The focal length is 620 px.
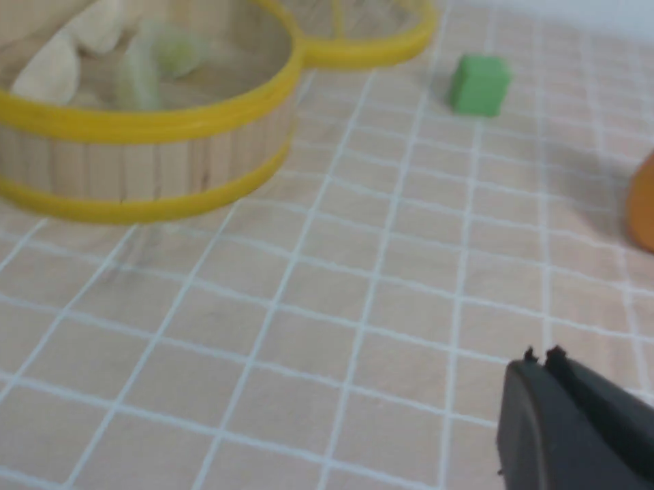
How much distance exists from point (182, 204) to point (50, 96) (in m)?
0.111

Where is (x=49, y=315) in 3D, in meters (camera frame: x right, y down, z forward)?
(-0.136, 0.035, 0.298)

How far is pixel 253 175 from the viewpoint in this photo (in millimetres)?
385

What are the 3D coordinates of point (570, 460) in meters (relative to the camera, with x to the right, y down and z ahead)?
(0.032, 0.028, 0.083)

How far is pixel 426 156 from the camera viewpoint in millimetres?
455

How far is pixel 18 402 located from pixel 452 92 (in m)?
0.396

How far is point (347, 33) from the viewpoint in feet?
1.788

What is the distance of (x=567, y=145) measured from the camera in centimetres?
49.2

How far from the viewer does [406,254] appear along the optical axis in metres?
0.369

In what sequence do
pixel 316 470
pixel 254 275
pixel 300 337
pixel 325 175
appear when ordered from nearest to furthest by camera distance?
pixel 316 470 → pixel 300 337 → pixel 254 275 → pixel 325 175

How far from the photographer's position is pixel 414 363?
307 mm

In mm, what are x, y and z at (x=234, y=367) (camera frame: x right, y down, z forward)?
(-44, 58, 289)

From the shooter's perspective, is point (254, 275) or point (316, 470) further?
point (254, 275)

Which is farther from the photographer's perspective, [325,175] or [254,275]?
[325,175]

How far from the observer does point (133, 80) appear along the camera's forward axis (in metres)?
0.405

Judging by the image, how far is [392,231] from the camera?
384mm

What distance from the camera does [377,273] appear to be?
35.3 cm

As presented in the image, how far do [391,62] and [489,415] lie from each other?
360 mm

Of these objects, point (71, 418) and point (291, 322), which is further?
point (291, 322)

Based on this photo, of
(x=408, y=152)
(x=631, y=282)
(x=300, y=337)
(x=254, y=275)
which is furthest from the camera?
(x=408, y=152)

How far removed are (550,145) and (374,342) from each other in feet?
0.868

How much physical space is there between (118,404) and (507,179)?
307 mm

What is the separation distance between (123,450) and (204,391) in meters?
0.043
